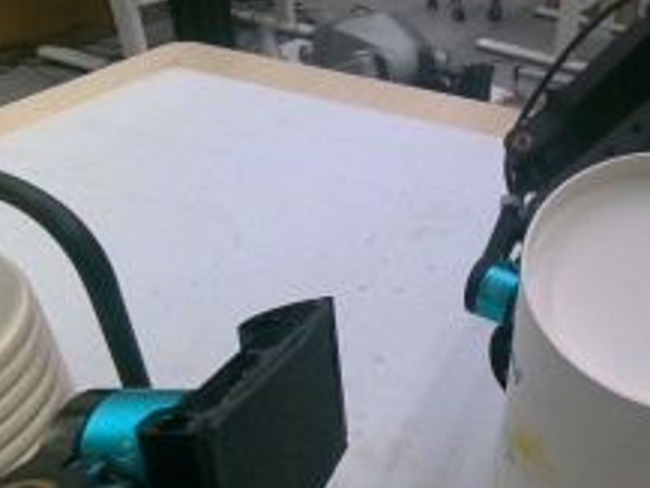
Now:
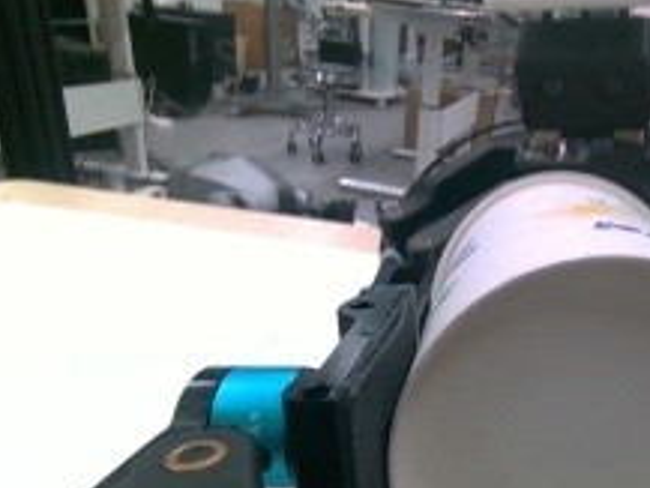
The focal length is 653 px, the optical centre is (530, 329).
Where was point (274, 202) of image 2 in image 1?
[413, 63]
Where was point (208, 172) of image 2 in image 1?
[351, 27]
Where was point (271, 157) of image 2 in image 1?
[412, 11]
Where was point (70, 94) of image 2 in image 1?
out of view
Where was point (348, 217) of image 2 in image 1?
[486, 86]
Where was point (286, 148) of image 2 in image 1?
[427, 2]
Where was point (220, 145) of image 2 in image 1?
out of view
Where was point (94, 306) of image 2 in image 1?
[251, 185]
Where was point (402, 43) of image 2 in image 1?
out of view
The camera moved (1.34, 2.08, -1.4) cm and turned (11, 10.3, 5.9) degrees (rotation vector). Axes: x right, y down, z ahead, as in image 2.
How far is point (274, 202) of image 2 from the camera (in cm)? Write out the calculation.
In image 1: (413, 63)
Lens distortion: small
Corrected for the turn = (413, 63) rotated by (-11, -10.3, -5.9) degrees = (276, 210)
Disparity in y = 210 − 202 = 8 px, too small to triangulate
Depth ≈ 191.8 cm
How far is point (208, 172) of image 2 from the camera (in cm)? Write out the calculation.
In image 1: (351, 27)
Lens distortion: small
Corrected for the turn = (351, 27) rotated by (-11, -10.3, -5.9) degrees = (209, 179)
Disparity in y = 179 − 172 = 7 px, too small to triangulate
Depth ≈ 189.7 cm
